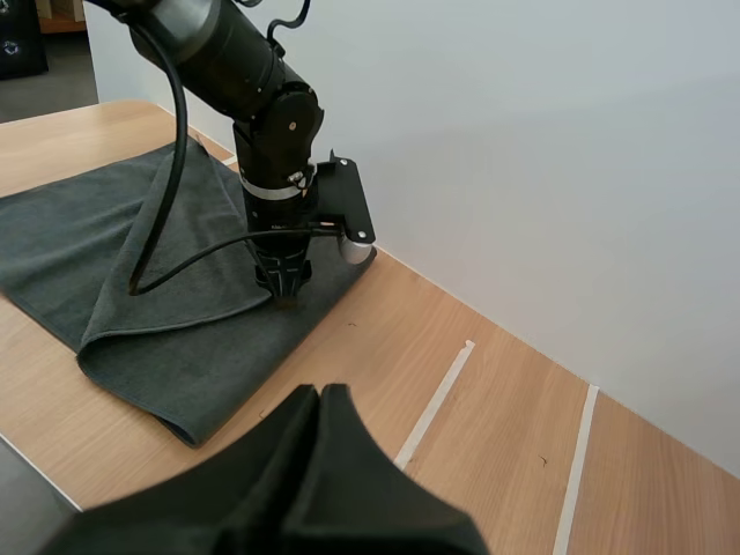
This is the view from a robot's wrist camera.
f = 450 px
Q1. Range to the tape at (435,404)? No need to be exact.
A1. 0.48 m

Q2. Work out how far the spot at pixel (526,285) is from the camera's viewpoint. No need to be exact.
A2. 0.56 m

Q3. The spot at pixel (516,408) or the spot at pixel (569,39), farther from camera?
A3. The spot at pixel (516,408)

Q4. How far back from the spot at pixel (13,278) is the spot at pixel (137,98) along the optical axis? No need to be exact.
A4. 0.32 m

Q5. Estimate the camera's range to the spot at pixel (394,113). No need to be exact.
A5. 0.53 m

